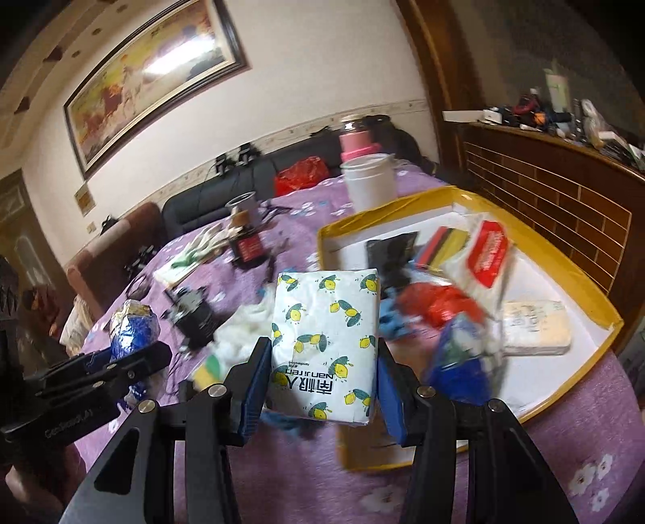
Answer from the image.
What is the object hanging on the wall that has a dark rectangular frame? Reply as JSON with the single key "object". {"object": "framed picture"}
what is distance of the blue bag at (133, 327) to the camera 14.1 cm
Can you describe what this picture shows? A black gripper with blue pads holds a white packet with a lemon pattern in front of a cluttered table, where a yellow-rimmed white box holds assorted packages.
Distance, pixel (408, 309) to the blue bag at (133, 327)? 21.1 cm
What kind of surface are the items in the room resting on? They are on a table covered with a purple floral cloth.
I want to know how far pixel (408, 309) is from the camera. 18.4 cm
